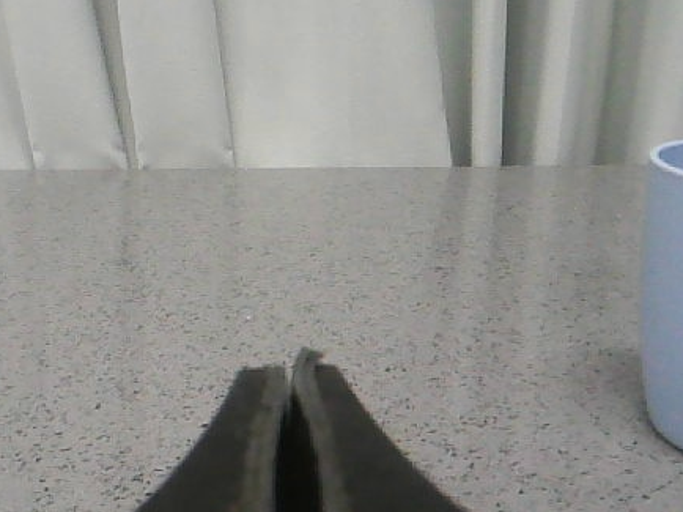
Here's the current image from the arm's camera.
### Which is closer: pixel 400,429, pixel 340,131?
pixel 400,429

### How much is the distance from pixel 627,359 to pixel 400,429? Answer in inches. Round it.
around 5in

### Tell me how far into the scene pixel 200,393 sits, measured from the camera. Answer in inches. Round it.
around 13in

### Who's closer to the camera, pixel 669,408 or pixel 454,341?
pixel 669,408

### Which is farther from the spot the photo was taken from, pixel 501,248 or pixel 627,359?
pixel 501,248

